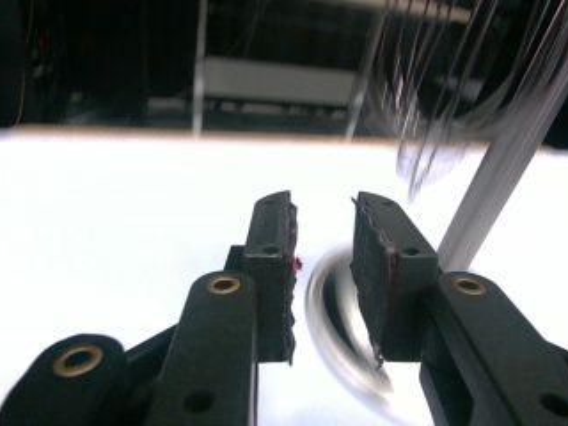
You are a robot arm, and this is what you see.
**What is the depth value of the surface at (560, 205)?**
~42.8 cm

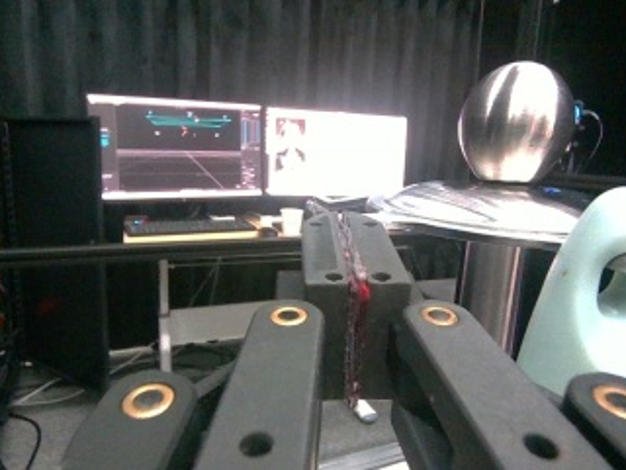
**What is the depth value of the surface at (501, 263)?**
~13.2 cm

